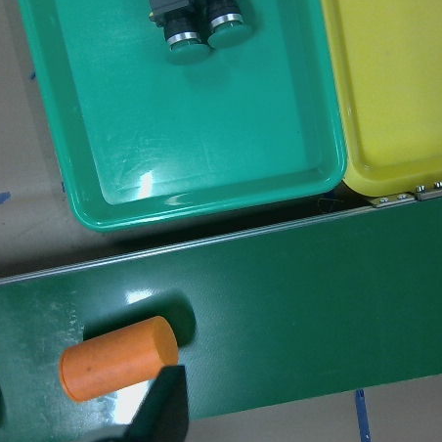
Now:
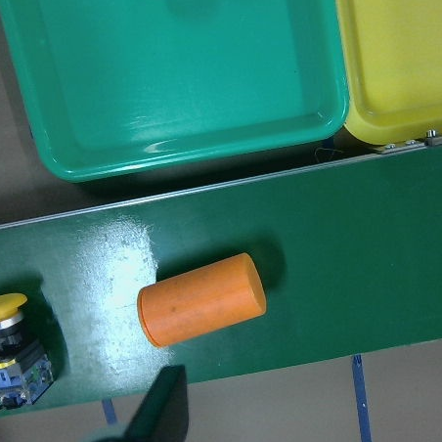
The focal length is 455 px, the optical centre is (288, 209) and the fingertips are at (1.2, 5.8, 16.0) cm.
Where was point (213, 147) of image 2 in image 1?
[225, 200]
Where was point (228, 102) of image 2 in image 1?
[238, 159]
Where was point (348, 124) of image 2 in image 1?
[347, 179]
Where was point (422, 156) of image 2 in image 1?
[409, 210]
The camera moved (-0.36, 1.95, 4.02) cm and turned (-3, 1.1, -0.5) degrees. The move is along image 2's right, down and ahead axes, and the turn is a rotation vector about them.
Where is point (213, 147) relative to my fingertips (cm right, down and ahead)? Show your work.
Same point in image 1: (225, 200)
Lens distortion: small
Corrected for the turn = (225, 200) rotated by (3, -1.1, 0.5) degrees = (216, 175)
Parallax in y = 175 - 147 = 28 px
Pixels from centre = 175 - 209 = -34 px
Depth = (focal length · move down - pixels from centre · move ahead) / parallax = (455 · 1.95 - (-34) · 4.02) / 28 = (887.25 - (-136.68)) / 28 = 1023.93 / 28 = 36.6 cm
Right of the camera = (x - centre x) · depth / focal length = (213 - 288) · 36.6 / 455 = -6.0 cm
Down from the camera = (y - centre y) · depth / focal length = (147 - 209) · 36.6 / 455 = -5.0 cm
From the fingertips = (right, down, depth) - fingertips = (-6.0, -5.0, 36.6) - (1.2, 5.8, 16.0) = (-7.2, -10.8, 20.6) cm
If I closed now, would that point be between the fingertips? no
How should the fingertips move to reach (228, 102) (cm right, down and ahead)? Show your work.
Same point in image 1: (238, 159)
Lens distortion: small
Corrected for the turn = (238, 159) rotated by (3, -1.1, 0.5) degrees = (229, 134)
Parallax in y = 134 - 102 = 32 px
Pixels from centre = 134 - 209 = -75 px
Depth = (focal length · move down - pixels from centre · move ahead) / parallax = (455 · 1.95 - (-75) · 4.02) / 32 = (887.25 - (-301.5)) / 32 = 1188.75 / 32 = 37.1 cm
Right of the camera = (x - centre x) · depth / focal length = (228 - 288) · 37.1 / 455 = -4.9 cm
Down from the camera = (y - centre y) · depth / focal length = (102 - 209) · 37.1 / 455 = -8.7 cm
From the fingertips = (right, down, depth) - fingertips = (-4.9, -8.7, 37.1) - (1.2, 5.8, 16.0) = (-6.1, -14.5, 21.1) cm
If I closed now, would that point be between the fingertips? no
